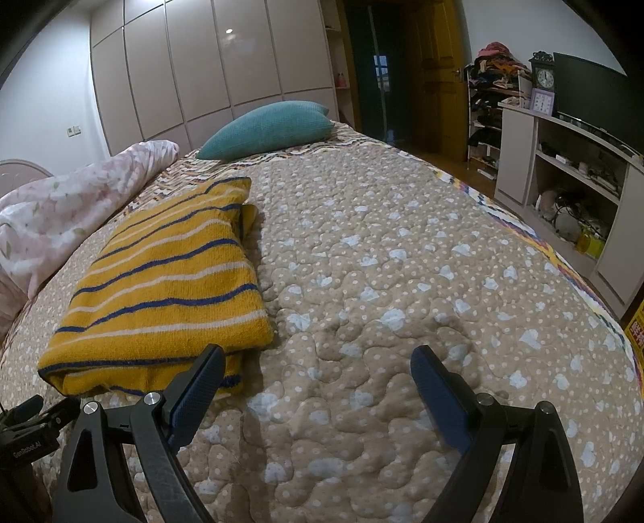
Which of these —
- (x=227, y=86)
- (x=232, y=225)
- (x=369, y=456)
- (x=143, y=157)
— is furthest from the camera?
(x=227, y=86)

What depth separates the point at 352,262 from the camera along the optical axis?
200mm

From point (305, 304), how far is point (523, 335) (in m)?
0.158

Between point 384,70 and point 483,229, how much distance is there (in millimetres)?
3186

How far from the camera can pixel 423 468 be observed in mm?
83

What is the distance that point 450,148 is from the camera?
2.080 metres

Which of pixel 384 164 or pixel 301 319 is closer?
pixel 301 319

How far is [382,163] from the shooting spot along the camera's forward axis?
1.344 feet

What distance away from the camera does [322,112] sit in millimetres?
697

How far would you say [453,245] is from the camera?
7.74 inches

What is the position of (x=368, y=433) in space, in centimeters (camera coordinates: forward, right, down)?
(10.4, 2.5, 7.7)

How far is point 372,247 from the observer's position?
0.210 m

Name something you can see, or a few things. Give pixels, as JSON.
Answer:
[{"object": "clock", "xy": [543, 78]}]

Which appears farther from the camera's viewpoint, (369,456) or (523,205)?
(523,205)

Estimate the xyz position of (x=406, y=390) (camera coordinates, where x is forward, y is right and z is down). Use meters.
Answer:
(0.117, 0.048, 0.060)

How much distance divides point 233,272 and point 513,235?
0.270 metres

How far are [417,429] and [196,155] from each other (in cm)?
83.0

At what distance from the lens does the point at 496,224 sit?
0.720 feet
